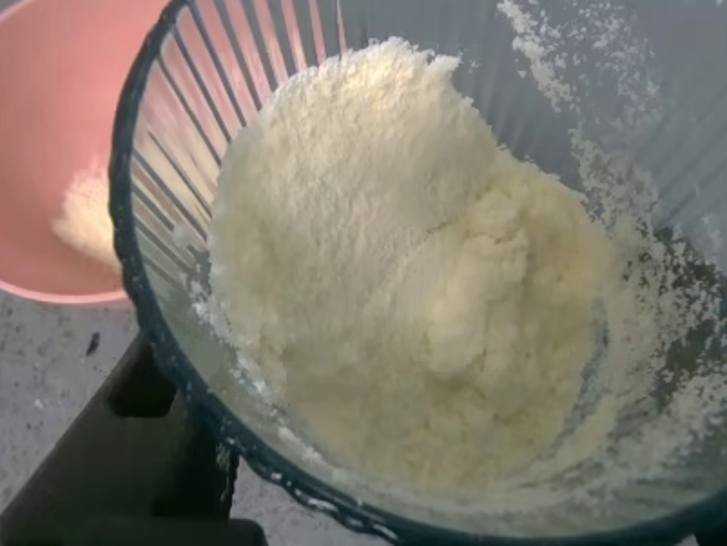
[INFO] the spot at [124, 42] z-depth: 27.6 centimetres
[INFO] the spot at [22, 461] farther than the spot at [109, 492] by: 19.1 centimetres
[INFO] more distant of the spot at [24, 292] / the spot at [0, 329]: the spot at [0, 329]
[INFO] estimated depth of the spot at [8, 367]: 27.9 centimetres
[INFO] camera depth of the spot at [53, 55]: 26.5 centimetres
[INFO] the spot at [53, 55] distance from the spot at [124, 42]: 3.0 centimetres
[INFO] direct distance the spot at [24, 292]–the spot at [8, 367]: 9.1 centimetres
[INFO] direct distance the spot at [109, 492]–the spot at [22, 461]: 23.1 centimetres
